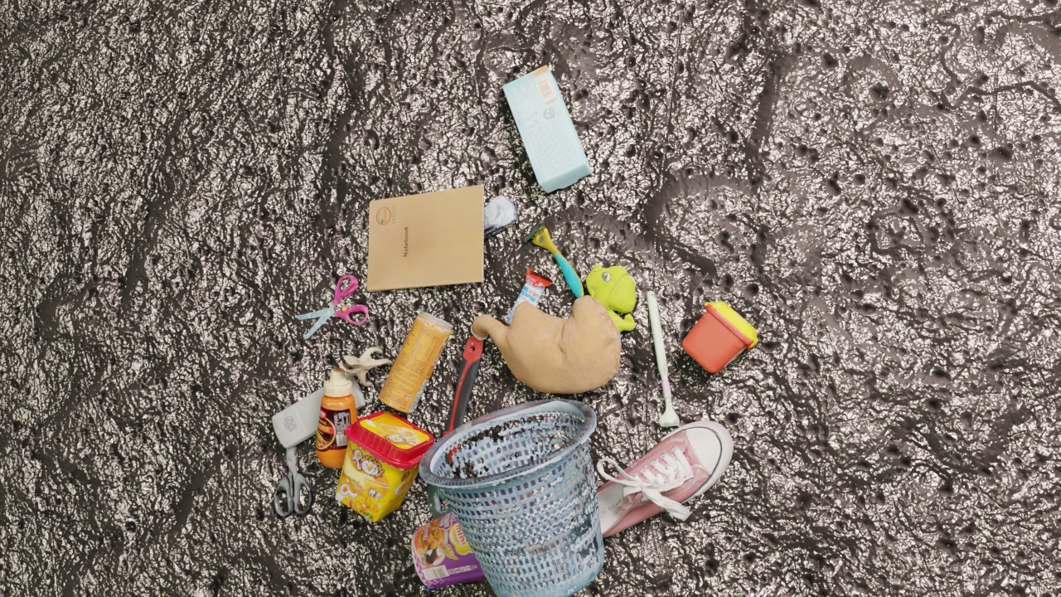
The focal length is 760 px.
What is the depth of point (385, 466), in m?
1.046
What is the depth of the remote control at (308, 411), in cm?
118.4
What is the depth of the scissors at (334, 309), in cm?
121.2
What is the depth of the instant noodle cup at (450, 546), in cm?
104.9
